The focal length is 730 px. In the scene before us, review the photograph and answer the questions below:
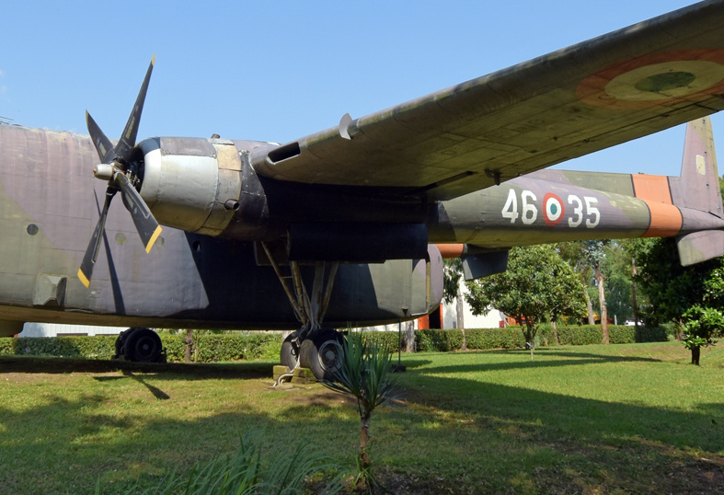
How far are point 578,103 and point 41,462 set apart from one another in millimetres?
7715

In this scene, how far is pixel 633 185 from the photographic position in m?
19.8

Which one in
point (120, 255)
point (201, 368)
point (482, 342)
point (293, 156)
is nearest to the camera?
point (293, 156)

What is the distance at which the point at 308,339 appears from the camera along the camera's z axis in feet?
45.6

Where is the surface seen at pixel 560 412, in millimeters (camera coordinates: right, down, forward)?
(3237, 2674, 12141)

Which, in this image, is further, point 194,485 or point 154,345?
point 154,345

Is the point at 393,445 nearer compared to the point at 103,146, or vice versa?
the point at 393,445

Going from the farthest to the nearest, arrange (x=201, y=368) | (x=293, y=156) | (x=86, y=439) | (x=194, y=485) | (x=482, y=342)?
(x=482, y=342), (x=201, y=368), (x=293, y=156), (x=86, y=439), (x=194, y=485)

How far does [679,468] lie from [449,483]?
3083 mm

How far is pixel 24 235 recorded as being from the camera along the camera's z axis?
13323 millimetres

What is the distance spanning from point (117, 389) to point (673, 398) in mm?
10536

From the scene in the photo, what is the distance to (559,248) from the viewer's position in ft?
179

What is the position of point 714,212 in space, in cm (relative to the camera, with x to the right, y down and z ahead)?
(1061, -111, 2219)

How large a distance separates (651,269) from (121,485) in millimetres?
20230

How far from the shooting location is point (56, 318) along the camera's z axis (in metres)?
14.2

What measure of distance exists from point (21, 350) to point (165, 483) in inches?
1020

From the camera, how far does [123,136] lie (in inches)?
484

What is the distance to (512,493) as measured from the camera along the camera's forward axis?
24.1 ft

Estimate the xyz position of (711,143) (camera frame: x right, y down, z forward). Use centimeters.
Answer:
(1079, -326, 2260)

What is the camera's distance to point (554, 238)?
17574 mm

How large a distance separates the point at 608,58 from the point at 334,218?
6.06 m

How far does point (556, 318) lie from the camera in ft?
148
